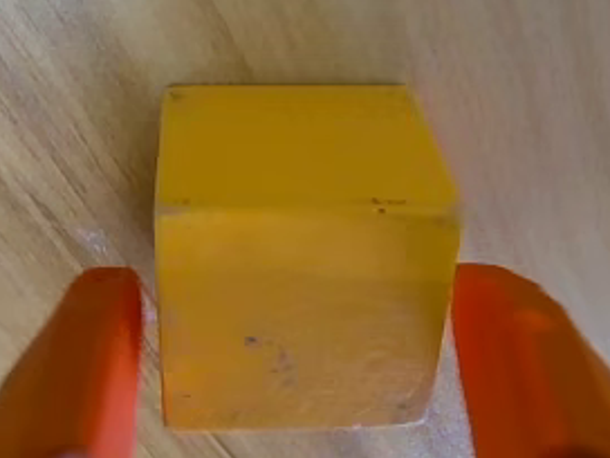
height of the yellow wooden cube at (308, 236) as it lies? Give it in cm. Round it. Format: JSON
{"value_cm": 4}
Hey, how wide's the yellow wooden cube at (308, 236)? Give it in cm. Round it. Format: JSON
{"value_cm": 4}
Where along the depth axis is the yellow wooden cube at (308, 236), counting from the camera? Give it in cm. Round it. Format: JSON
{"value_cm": 11}
